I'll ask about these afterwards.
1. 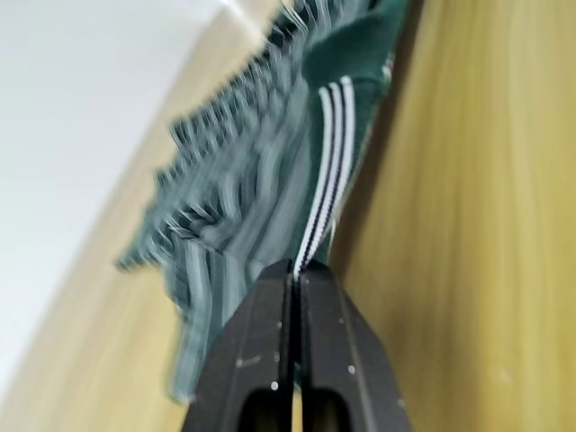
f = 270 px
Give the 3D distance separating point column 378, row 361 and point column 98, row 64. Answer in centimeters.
The distance is about 81 centimetres.
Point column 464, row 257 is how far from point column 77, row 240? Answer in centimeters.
Roughly 74 centimetres in a straight line.
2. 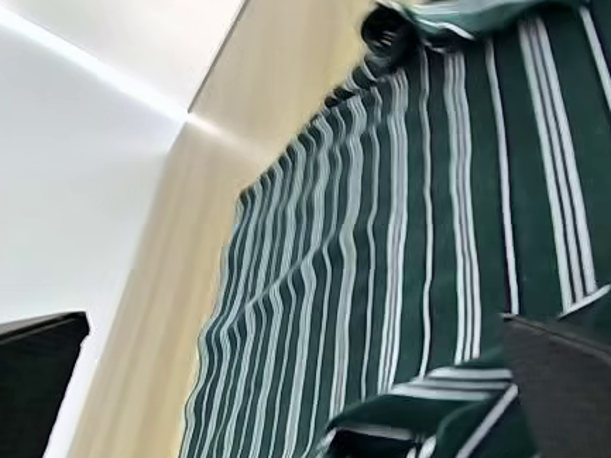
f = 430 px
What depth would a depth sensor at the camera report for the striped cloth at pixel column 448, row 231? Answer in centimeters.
The camera is 18 centimetres from the striped cloth at pixel column 448, row 231.
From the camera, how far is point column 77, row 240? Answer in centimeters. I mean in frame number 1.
Around 61 centimetres.
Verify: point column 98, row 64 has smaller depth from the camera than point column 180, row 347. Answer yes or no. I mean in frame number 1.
No
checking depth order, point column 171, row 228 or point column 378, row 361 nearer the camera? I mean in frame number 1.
Point column 378, row 361 is nearer the lens.
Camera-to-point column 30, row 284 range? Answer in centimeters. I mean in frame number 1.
Its depth is about 55 centimetres.
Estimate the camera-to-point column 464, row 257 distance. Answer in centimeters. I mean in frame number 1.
The camera is 10 centimetres from point column 464, row 257.
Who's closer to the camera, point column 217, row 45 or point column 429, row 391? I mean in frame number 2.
Pretty sure it's point column 429, row 391.
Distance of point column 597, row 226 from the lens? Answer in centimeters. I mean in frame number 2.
14 centimetres from the camera.
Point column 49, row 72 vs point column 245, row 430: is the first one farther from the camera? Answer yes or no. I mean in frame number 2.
Yes
